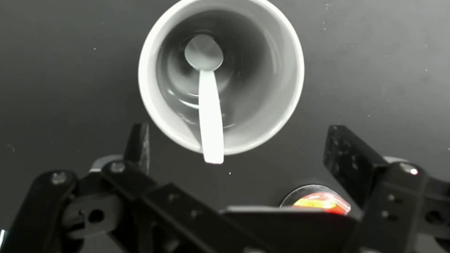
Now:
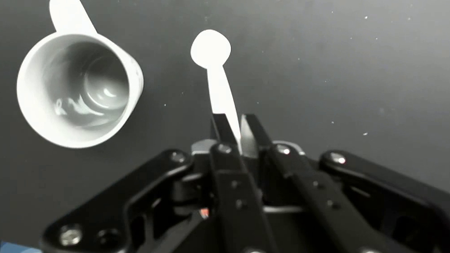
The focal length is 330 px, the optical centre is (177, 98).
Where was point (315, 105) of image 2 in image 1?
[433, 127]
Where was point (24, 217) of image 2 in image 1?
hidden
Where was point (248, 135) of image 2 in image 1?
on the gripper
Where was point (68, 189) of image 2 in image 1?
hidden
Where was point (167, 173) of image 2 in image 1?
on the gripper
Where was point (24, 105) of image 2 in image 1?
[147, 93]
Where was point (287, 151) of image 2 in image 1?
on the gripper
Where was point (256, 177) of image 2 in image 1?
on the gripper
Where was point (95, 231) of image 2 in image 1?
on the gripper
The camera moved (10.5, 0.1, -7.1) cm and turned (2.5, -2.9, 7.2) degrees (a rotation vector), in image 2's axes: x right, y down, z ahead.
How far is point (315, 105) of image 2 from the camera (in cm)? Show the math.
Match in image 1: (433, 127)
Lens distortion: small
Without the rotation = (433, 127) rotated by (-2.5, 2.9, -7.2) degrees = (464, 108)
Shift in x = 464 - 315 = 149 px
Pixels from centre = 464 - 177 = 287 px
Depth = (focal length * move right - pixels from centre * move ahead) / shift = (330 * 10.5 - 287 * (-7.1)) / 149 = (3465 - (-2037.7)) / 149 = 5502.7 / 149 = 36.9 cm
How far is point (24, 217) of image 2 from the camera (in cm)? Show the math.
Match in image 1: hidden, so can't triangulate
Estimated depth ≈ 38.5 cm
